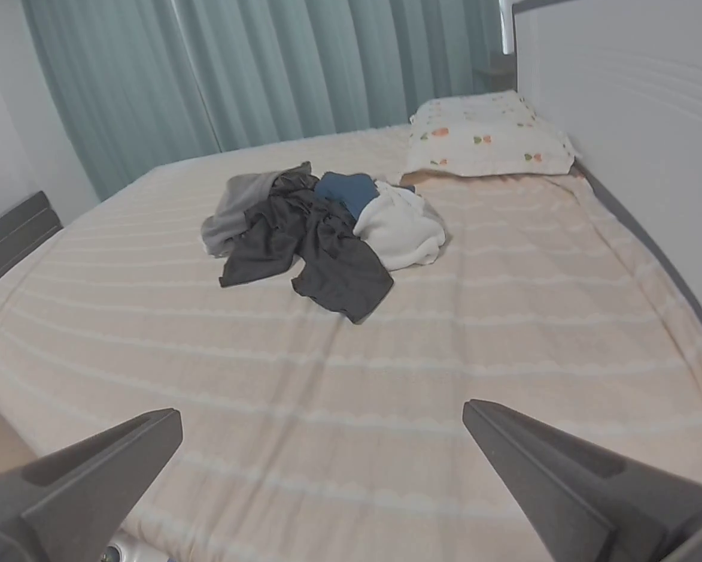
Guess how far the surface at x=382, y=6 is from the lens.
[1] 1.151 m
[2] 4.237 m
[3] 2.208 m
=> 1
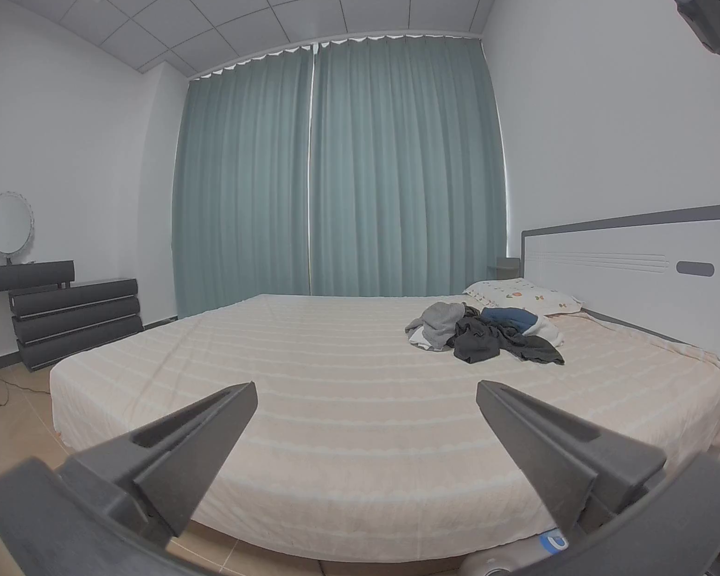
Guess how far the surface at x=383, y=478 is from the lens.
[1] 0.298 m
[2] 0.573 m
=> 1
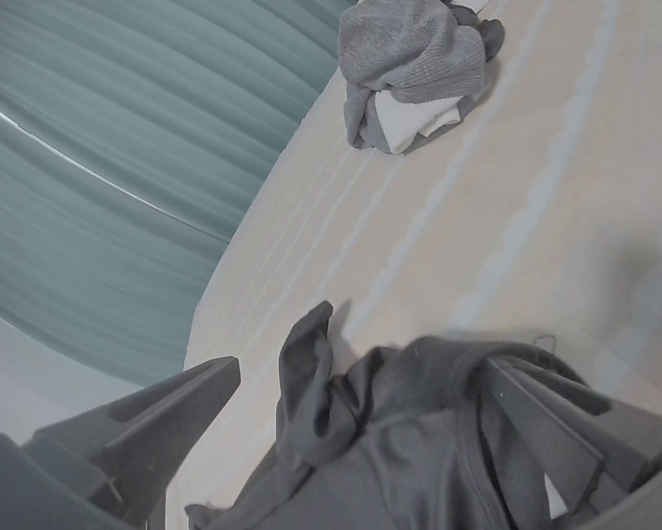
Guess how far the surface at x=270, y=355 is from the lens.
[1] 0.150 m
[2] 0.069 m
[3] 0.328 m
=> 3
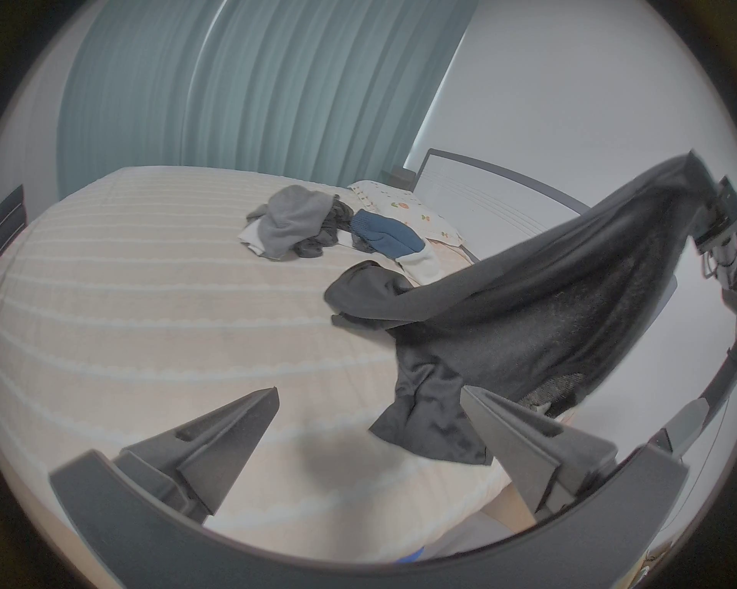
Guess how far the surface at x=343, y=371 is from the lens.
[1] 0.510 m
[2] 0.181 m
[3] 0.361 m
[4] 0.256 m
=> 4
